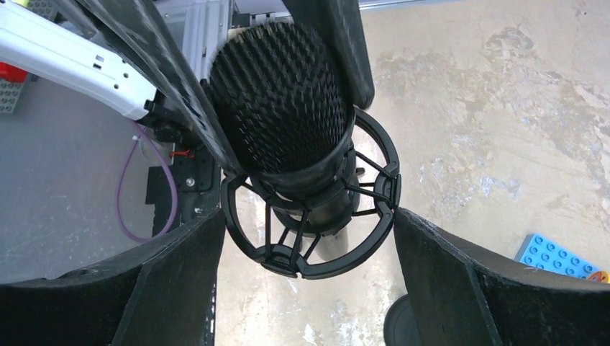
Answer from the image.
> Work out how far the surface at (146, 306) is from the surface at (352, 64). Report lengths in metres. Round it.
About 0.09 metres apart.
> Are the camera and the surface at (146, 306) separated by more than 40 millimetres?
yes
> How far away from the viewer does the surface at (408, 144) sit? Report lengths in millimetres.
502 millimetres, roughly.
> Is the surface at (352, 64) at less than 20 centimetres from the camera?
yes
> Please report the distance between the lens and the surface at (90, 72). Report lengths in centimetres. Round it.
Looks like 34 centimetres.
